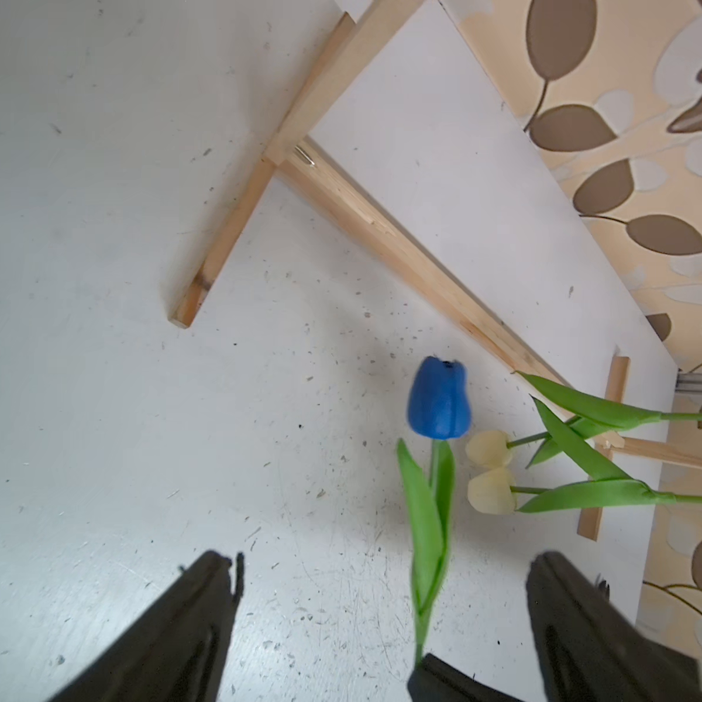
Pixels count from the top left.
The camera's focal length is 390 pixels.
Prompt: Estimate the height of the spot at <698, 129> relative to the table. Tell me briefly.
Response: It's 15.3 cm up.

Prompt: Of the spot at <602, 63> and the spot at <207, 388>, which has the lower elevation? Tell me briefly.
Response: It's the spot at <207, 388>.

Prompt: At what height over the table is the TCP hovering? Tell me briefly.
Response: The drop is 21.7 cm.

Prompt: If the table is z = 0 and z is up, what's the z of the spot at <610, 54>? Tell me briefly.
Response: It's 10.7 cm up.

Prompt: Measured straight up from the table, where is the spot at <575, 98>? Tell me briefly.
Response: It's 5.9 cm up.

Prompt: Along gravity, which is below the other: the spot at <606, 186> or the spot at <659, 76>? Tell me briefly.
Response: The spot at <606, 186> is lower.

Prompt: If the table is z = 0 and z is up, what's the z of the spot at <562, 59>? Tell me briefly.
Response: It's 6.5 cm up.

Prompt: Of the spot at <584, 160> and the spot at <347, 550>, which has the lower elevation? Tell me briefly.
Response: It's the spot at <347, 550>.

